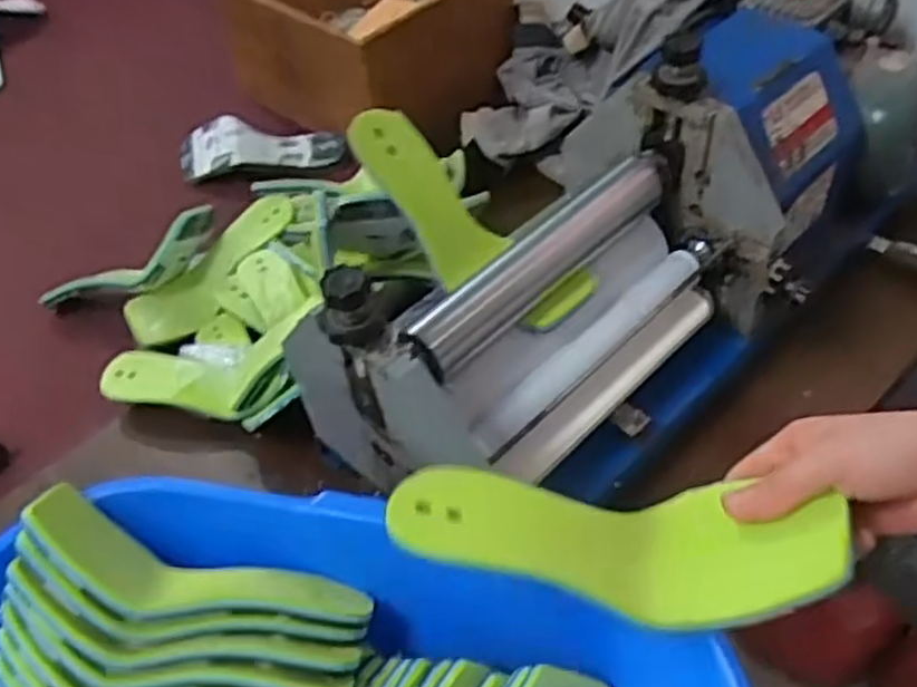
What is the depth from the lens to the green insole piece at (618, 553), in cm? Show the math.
Edges: (387, 532), (855, 562)
Physical size across the view ≈ 23.4 cm
Size in pixels = √((855 − 387)² + (562 − 532)²) = 469 px
Focal length ≈ 810 px
Depth = focal length × physical size / size in pixels = 810 × 23.4 / 469 = 40.4 cm
